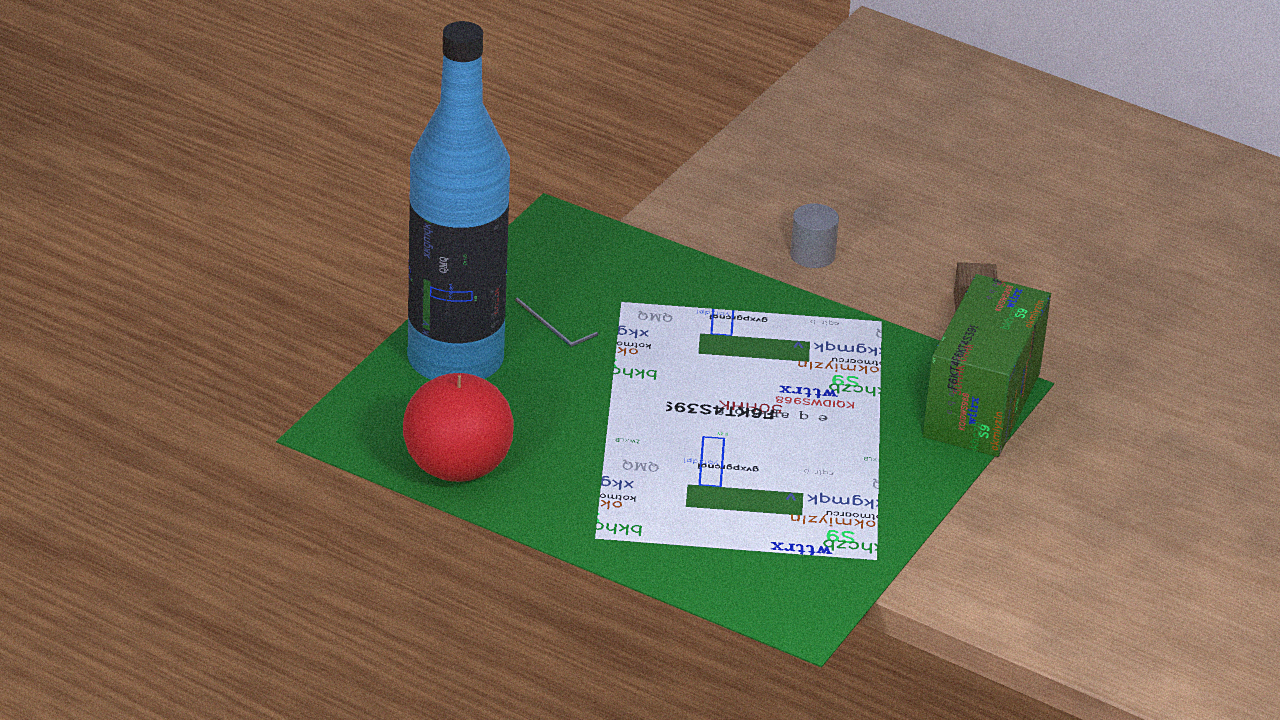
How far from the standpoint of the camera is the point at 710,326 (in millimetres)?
3067

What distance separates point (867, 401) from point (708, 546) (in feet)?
0.73

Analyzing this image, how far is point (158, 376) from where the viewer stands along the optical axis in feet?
13.26

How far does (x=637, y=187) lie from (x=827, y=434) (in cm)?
142.6

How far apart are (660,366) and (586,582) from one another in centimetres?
82.0

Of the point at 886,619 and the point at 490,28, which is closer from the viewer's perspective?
the point at 886,619

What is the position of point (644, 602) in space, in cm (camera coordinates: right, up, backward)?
(0.4, -24.0, -379.0)

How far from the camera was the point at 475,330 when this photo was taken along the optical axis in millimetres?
2965

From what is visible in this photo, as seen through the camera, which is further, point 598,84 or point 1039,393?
point 598,84

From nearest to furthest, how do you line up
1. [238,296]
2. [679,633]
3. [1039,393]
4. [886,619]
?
[886,619] → [1039,393] → [679,633] → [238,296]

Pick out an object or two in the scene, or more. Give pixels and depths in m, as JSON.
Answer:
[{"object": "hex key", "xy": [553, 329], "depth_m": 3.050}, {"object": "bottle", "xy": [458, 223], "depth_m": 2.899}]

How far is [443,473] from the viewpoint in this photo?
286.6 cm

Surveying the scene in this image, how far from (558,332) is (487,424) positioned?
0.693ft

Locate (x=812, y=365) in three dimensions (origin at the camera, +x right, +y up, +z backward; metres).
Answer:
(0.136, -0.004, -3.033)

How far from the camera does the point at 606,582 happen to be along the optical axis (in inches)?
150.06

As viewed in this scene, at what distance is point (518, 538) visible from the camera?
2848 mm

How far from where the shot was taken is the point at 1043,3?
3354 mm

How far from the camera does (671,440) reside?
9.674ft
